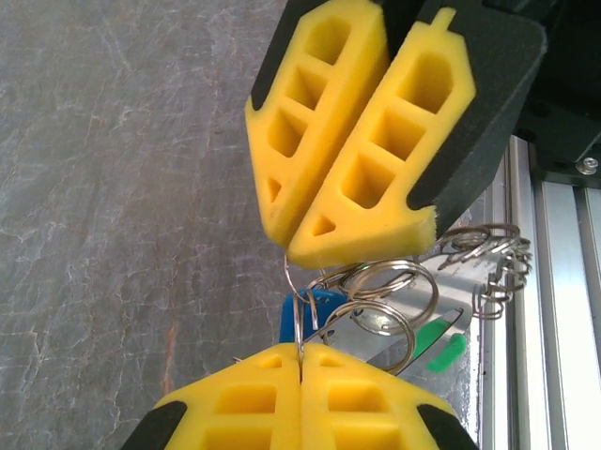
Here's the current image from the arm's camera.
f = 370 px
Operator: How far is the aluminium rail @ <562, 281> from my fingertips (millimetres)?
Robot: Approximately 230mm.
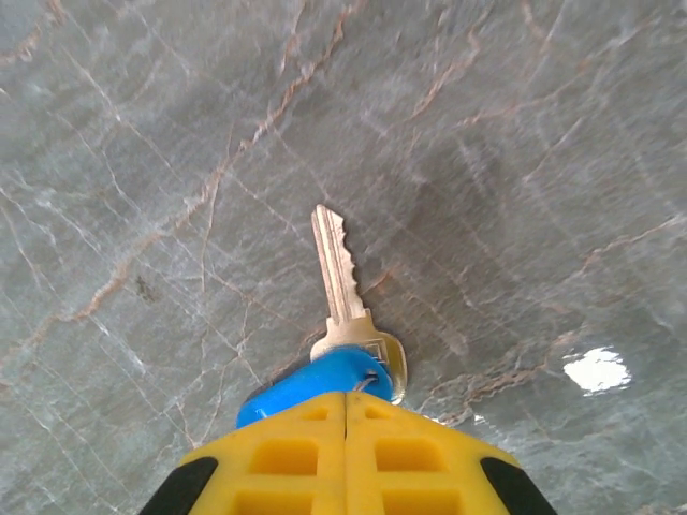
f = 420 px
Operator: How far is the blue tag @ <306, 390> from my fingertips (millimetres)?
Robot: Approximately 18mm.
